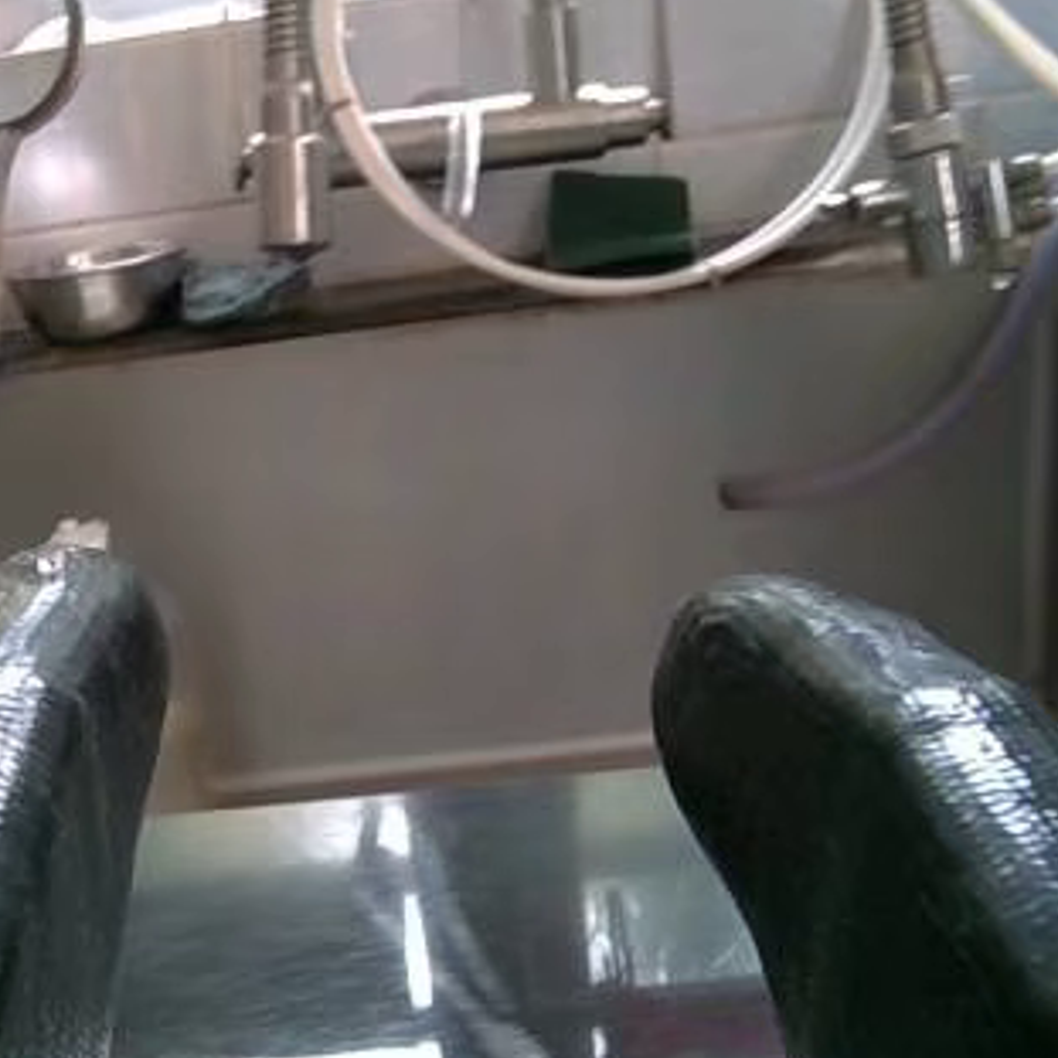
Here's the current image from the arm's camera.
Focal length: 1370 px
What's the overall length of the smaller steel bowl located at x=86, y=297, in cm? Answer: 7.0
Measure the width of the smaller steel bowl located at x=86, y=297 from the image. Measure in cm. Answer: 3.9
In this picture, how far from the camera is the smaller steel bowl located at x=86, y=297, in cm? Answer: 60.3
